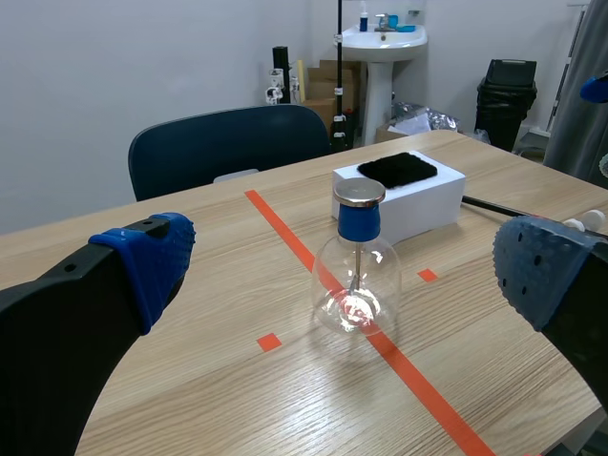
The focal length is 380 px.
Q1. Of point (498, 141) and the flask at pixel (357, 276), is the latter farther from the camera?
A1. No.

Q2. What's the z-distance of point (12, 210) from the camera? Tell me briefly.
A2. About 110.8 cm.

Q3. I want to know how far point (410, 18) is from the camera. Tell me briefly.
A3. 239.5 cm.

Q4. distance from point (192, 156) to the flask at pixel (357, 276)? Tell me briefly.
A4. Roughly 55.1 cm.

